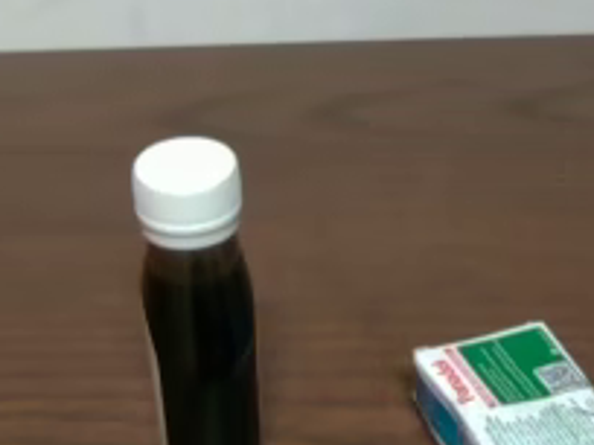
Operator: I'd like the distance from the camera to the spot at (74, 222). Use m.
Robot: About 0.449 m.
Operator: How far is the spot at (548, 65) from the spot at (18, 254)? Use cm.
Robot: About 33.5 cm.
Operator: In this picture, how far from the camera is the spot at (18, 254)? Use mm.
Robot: About 430 mm.
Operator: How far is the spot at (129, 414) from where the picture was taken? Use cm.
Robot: About 34.4 cm.
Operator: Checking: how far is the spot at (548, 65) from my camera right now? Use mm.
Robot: About 577 mm.
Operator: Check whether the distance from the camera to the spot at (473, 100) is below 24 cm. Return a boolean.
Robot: False
